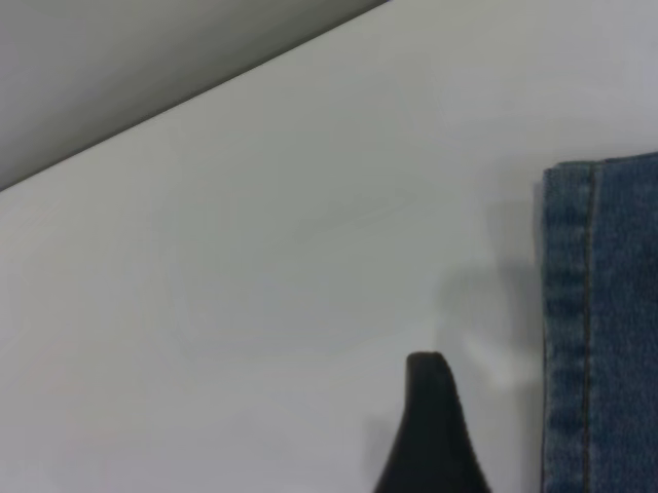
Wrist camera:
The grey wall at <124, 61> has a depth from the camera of 327mm.
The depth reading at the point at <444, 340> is 210mm.
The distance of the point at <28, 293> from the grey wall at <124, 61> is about 130mm.
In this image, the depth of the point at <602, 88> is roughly 211mm.
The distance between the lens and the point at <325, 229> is 235mm.
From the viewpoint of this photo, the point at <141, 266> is 258mm away.
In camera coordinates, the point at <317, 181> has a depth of 242mm.
